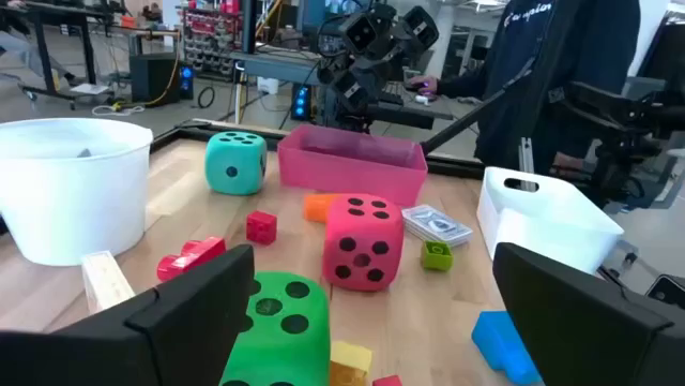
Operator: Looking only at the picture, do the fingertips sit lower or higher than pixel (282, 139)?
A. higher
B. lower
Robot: B
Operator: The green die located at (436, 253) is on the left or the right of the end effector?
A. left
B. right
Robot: B
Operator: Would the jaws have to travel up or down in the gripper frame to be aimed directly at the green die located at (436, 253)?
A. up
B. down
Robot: B
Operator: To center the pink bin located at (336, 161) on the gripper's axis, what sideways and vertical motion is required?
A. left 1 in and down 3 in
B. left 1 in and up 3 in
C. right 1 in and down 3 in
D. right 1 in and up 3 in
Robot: A
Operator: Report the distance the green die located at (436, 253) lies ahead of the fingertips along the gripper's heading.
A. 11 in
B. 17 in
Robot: A
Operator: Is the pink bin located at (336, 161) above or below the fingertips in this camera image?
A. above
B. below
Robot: A
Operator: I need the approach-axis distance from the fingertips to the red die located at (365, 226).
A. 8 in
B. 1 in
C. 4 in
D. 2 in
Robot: A
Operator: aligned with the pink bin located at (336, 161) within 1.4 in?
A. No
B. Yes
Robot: A
